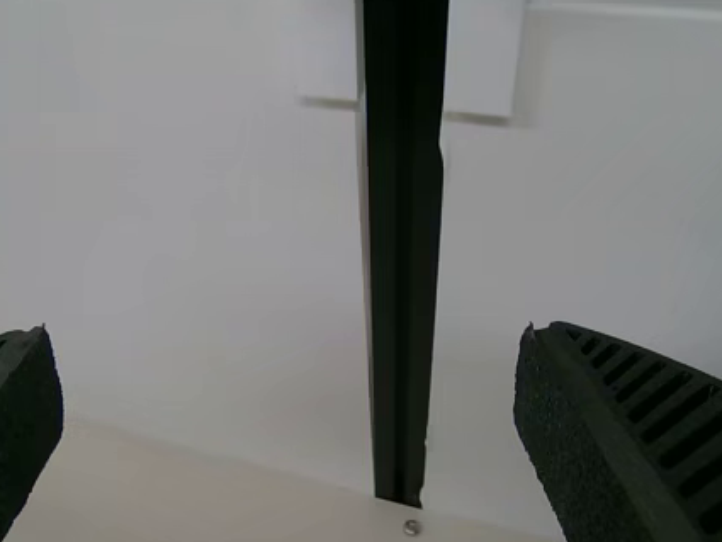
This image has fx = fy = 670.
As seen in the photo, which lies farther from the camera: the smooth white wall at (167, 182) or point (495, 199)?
smooth white wall at (167, 182)
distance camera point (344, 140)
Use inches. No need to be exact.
13
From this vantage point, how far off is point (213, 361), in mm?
496
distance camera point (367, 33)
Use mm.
290
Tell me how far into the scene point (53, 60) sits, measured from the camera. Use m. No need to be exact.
0.36
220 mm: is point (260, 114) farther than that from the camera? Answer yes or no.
yes
